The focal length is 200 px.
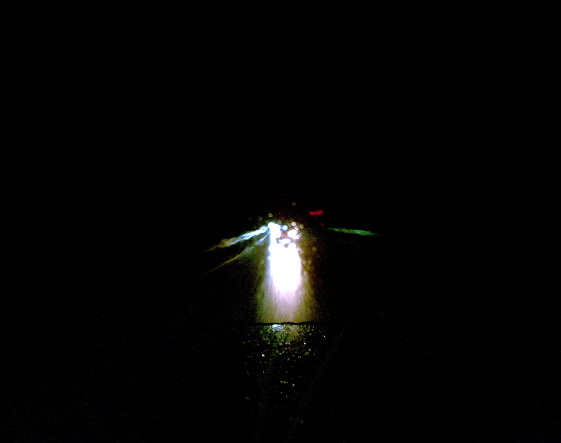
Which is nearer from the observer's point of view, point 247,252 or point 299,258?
point 299,258

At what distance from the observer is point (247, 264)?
8212mm

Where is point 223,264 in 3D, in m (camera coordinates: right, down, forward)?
(-2.47, 1.70, 8.36)

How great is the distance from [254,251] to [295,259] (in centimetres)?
381

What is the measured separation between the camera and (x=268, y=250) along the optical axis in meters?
12.4

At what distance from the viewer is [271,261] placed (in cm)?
873

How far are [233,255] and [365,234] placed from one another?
1068 cm

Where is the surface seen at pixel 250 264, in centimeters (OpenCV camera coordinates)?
(-131, 171, 828)

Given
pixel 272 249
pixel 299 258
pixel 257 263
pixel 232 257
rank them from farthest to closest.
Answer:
1. pixel 272 249
2. pixel 232 257
3. pixel 299 258
4. pixel 257 263

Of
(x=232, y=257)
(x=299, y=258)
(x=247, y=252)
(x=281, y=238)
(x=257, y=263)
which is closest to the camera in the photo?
(x=257, y=263)

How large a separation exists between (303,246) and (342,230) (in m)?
9.12

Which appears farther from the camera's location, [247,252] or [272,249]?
[272,249]

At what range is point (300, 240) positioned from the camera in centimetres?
1812

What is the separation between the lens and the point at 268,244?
614 inches

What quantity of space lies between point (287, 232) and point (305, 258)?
8.51m

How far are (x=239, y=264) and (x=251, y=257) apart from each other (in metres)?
1.72

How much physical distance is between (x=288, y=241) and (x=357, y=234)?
19.8 feet

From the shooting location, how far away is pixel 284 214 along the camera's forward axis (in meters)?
17.7

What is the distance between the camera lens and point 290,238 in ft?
58.2

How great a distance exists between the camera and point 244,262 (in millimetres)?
8787

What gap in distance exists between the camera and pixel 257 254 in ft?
36.2

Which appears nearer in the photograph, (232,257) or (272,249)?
(232,257)

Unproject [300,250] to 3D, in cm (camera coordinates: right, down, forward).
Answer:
(116, 161, 1203)
